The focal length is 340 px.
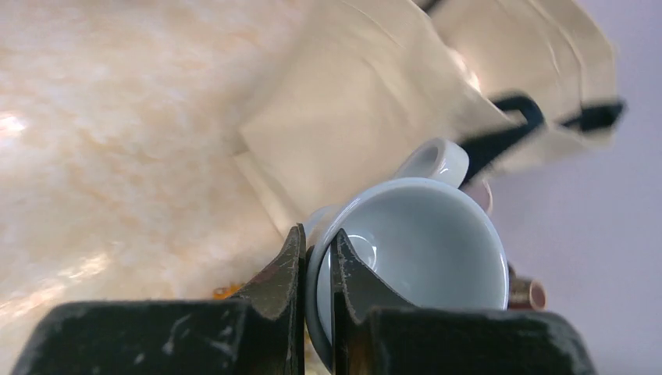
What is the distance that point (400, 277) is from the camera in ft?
0.55

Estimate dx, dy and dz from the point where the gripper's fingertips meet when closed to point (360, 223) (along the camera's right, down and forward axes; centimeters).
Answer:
(1.8, -0.4, 1.2)

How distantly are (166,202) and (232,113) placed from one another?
0.421 ft

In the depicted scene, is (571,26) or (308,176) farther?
(571,26)

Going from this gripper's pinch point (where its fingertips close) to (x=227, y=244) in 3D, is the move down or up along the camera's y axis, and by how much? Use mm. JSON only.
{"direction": "down", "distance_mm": 38}

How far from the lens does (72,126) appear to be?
12.35 inches

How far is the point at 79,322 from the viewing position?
3.3cm

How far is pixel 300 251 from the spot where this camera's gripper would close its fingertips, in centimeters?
3.6

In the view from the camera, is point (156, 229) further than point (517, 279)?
No

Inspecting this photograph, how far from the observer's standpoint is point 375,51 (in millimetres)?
248

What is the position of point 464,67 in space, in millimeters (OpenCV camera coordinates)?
(179, -165, 453)

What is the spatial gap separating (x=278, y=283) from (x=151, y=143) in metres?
0.32

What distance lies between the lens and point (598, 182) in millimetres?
445

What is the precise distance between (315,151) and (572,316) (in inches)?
21.56

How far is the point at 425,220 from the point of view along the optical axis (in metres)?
0.15

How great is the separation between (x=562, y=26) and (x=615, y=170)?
20.0 centimetres

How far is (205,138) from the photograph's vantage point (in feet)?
1.23

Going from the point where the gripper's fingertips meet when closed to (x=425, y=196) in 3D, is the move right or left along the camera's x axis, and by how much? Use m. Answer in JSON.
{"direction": "right", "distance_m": 0.044}

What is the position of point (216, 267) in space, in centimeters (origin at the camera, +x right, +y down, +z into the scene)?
(-11.9, 8.1, 34.9)

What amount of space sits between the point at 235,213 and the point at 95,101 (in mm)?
174

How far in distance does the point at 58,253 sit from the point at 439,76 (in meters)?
0.34

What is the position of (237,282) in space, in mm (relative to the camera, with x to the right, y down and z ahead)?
(-99, 98, 356)

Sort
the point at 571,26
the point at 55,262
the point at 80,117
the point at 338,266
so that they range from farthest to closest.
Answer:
1. the point at 571,26
2. the point at 80,117
3. the point at 55,262
4. the point at 338,266

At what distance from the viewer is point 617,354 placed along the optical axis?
21.14 inches

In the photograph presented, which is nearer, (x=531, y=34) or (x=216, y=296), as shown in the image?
(x=216, y=296)

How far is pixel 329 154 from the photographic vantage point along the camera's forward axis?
30.6 cm

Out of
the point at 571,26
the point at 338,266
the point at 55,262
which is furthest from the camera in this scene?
the point at 571,26
